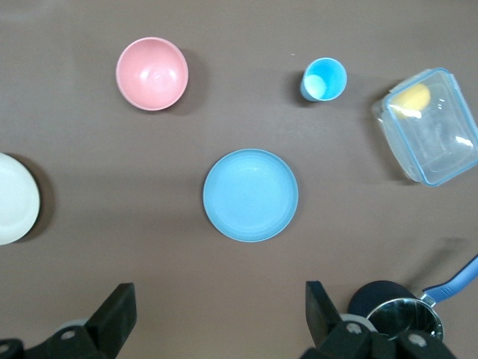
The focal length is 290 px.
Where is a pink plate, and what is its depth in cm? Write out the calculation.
Pixel: (151, 67)
Endpoints: (151, 37), (151, 110)
Span in the image = 110 - 37 = 73 px
Physical span ≈ 13.7 cm
Distance from the camera = focal length × physical span / span in the image = 290 × 13.7 / 73 = 54.4 cm
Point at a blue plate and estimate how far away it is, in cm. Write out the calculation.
Pixel: (251, 192)
Endpoints: (203, 195), (297, 195)
Span in the image = 297 - 203 = 94 px
Physical span ≈ 20.1 cm
Distance from the camera = focal length × physical span / span in the image = 290 × 20.1 / 94 = 62.0 cm
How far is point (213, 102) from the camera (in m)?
0.606
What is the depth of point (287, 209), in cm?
62.7
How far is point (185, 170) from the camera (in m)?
0.621
